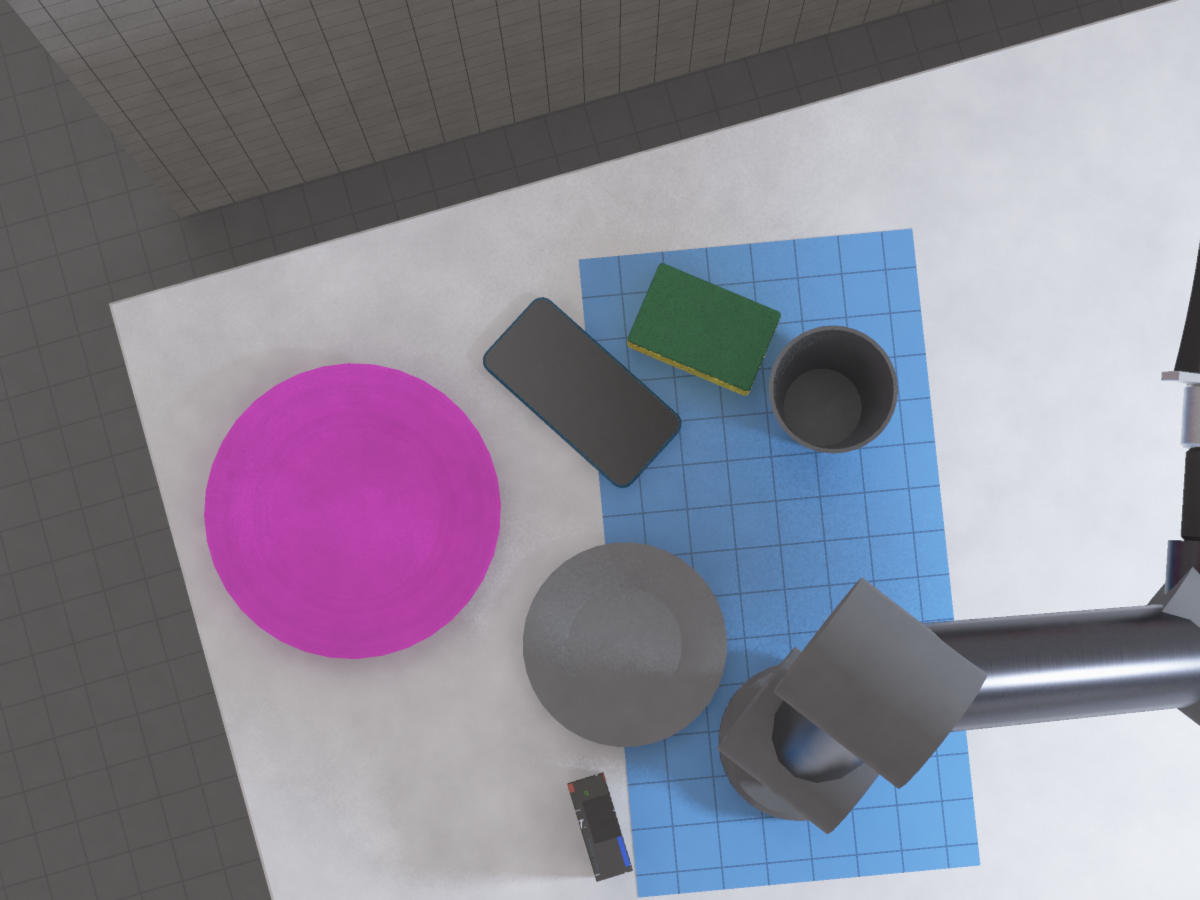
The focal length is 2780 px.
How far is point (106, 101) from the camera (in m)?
2.40
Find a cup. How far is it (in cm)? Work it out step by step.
Location: (833, 389)
Edge pixels: (788, 344), (878, 434)
Size in pixels = sqrt((878 - 788)**2 + (434 - 344)**2) = 127 px
True size ~ 9.1 cm
Distance from the camera = focal length * true size / size in pixels = 2780 * 9.1 / 127 = 199.2 cm
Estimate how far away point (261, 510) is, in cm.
204.6
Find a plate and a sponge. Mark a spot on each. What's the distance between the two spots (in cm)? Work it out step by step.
Plate: pixel (352, 511), depth ~ 204.8 cm
Sponge: pixel (703, 329), depth ~ 203.1 cm
Offset in the image plane ~ 29.0 cm
Depth offset = 204.8 - 203.1 = 1.7 cm
Distance = sqrt(offset in the image plane**2 + depth offset**2) = sqrt(29.0**2 + 1.7**2) = 29.0 cm
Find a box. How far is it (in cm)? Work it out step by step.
Location: (600, 826)
Edge pixels: (585, 777), (614, 876)
Size in pixels = sqrt((614 - 585)**2 + (876 - 777)**2) = 103 px
True size ~ 7.1 cm
Distance from the camera = focal length * true size / size in pixels = 2780 * 7.1 / 103 = 191.6 cm
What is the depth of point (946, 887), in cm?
202.0
